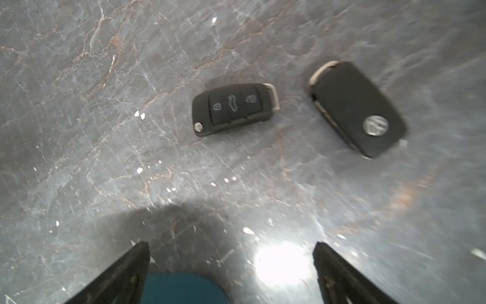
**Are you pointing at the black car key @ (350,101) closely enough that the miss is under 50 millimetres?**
No

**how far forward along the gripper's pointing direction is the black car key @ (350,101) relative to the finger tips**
About 5.7 centimetres

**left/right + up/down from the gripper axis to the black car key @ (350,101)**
Right: 7.9 centimetres, then up: 6.4 centimetres

